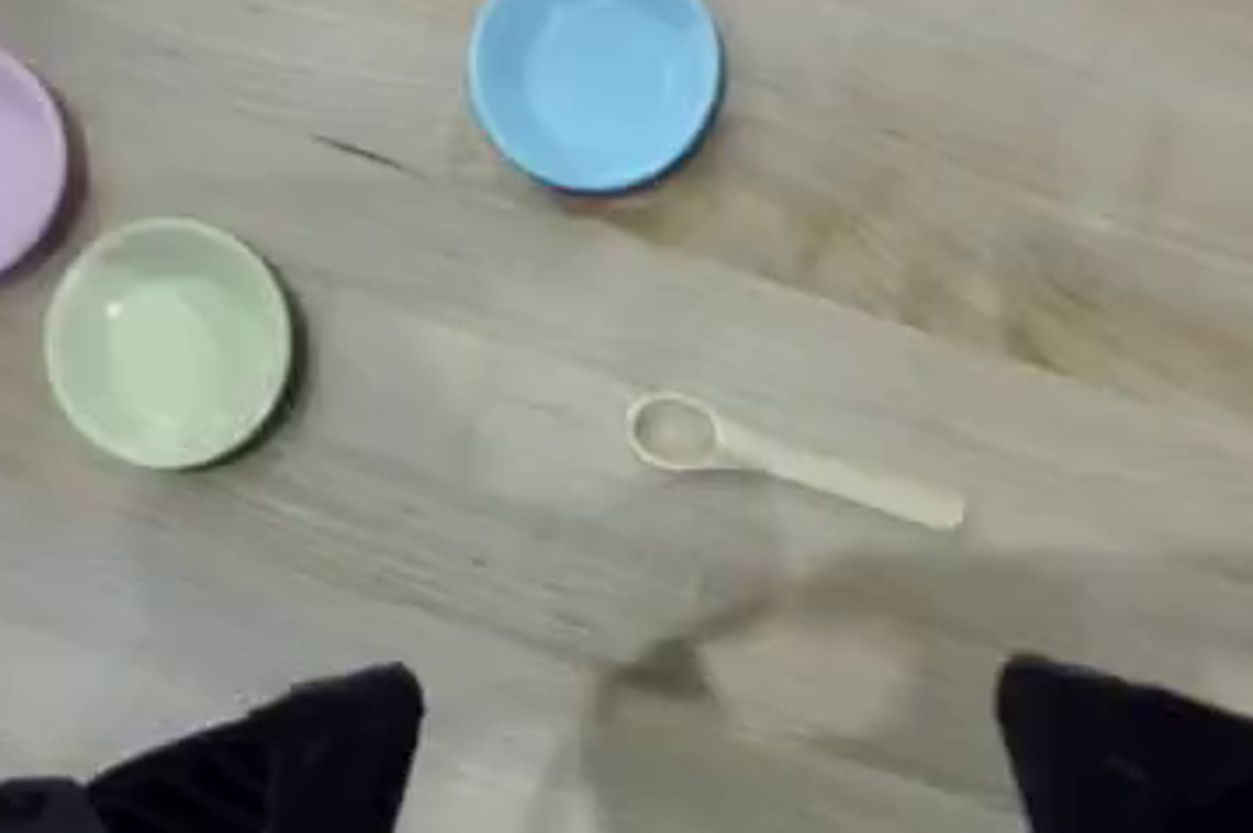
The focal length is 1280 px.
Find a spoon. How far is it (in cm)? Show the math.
Pixel: (785, 463)
Edge pixels: (623, 421), (961, 495)
Apparent size = sqrt((961 - 623)^2 + (495 - 421)^2) = 346 px
Actual size ≈ 11.0 cm
Depth = focal length * actual size / apparent size = 1280 * 11.0 / 346 = 40.7 cm
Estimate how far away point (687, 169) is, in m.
0.412
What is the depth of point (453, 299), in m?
0.414
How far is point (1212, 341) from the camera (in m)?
0.405
